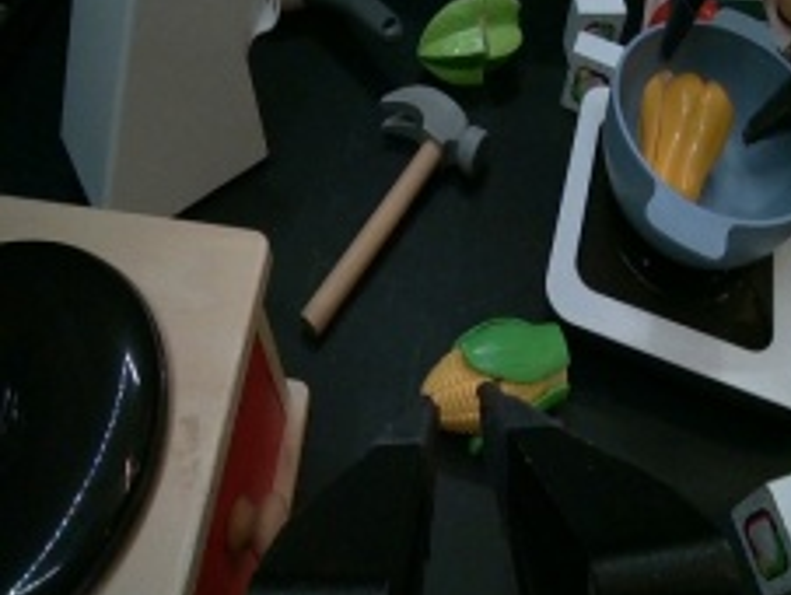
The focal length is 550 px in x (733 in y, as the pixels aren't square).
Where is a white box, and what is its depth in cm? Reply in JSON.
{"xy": [169, 54], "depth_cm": 27.0}
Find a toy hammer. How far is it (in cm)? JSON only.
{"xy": [397, 197], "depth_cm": 31.9}
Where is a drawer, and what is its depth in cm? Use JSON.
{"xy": [229, 551], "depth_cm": 19.9}
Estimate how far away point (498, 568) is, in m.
0.259
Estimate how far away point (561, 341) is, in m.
0.272
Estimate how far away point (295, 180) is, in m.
0.341
